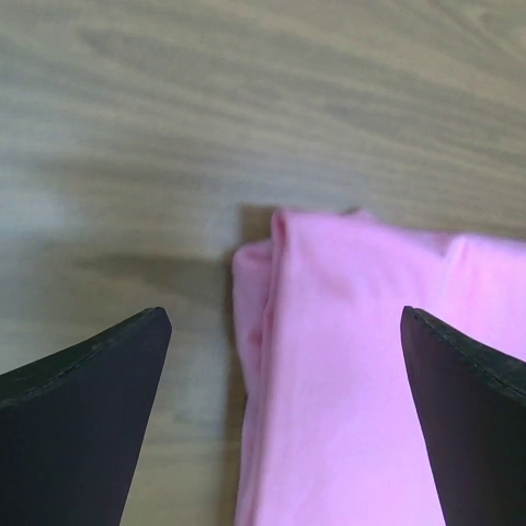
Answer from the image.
### In order to align with the pink cloth located at (335, 455), should the arm translate left or right?
right

### i need the depth for the pink cloth located at (335, 455)
(Unit: meters) Leave out the unit.
0.242

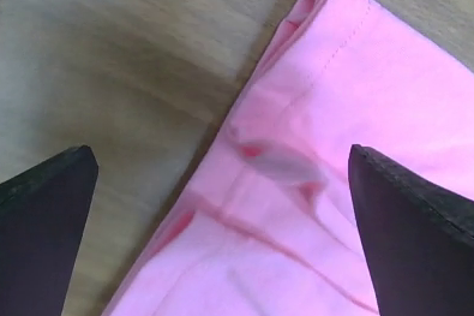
### i need the depth for the pink cloth located at (249, 291)
(Unit: meters) Leave out the unit.
0.200

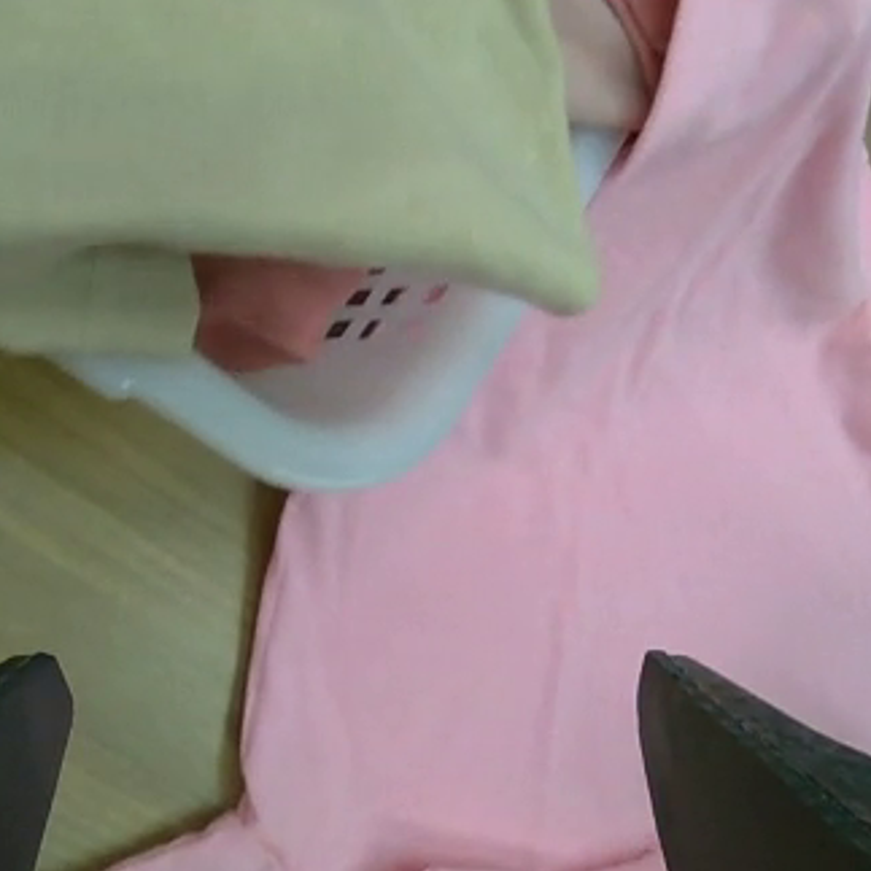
### i need the depth for the pink cloth located at (742, 473)
(Unit: meters) Leave out the unit.
0.427

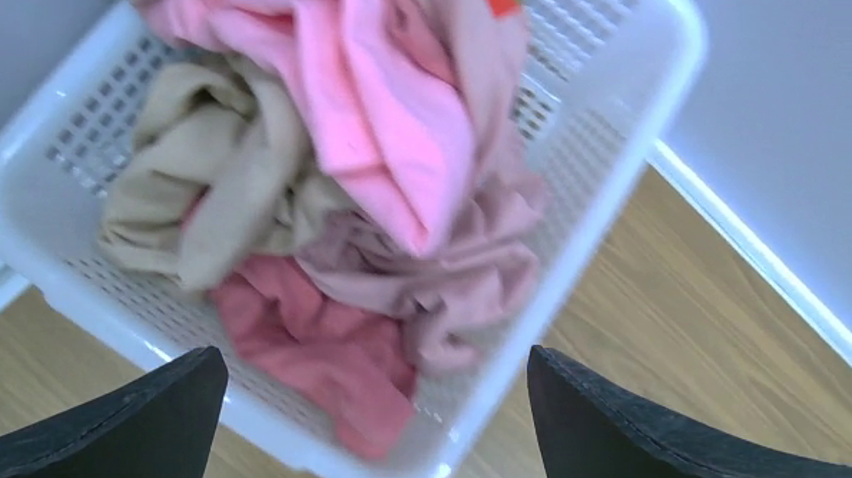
### i need the depth for the white lattice basket located at (617, 46)
(Unit: meters) Leave out the unit.
0.366

